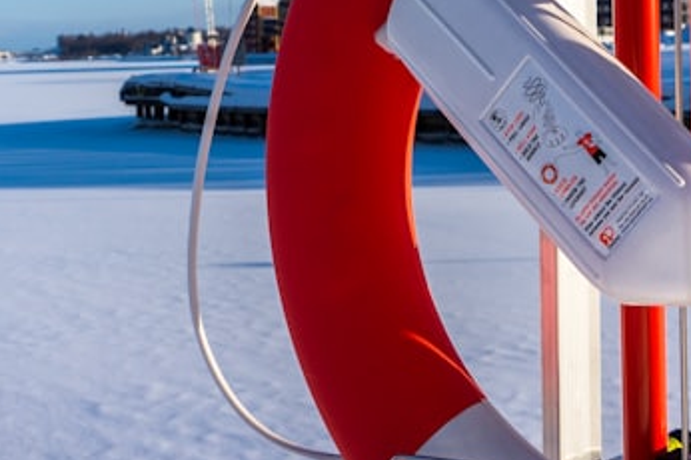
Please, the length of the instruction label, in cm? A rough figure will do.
12cm.
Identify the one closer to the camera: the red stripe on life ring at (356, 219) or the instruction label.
The instruction label.
